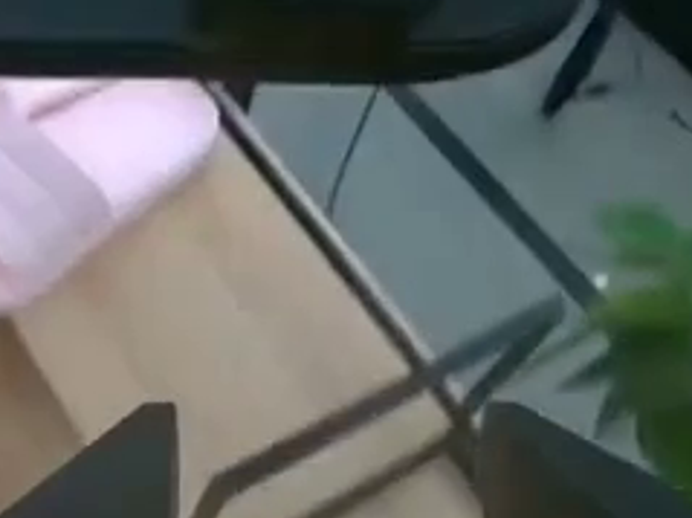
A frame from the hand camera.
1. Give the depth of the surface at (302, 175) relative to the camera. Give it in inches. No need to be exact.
77 inches.
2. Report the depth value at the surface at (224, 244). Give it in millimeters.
607 millimeters.
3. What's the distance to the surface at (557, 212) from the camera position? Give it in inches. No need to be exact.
82 inches.
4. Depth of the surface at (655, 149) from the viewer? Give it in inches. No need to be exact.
90 inches.
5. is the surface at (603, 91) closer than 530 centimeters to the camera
Yes.
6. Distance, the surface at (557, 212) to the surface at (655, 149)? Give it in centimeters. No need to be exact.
39 centimeters.
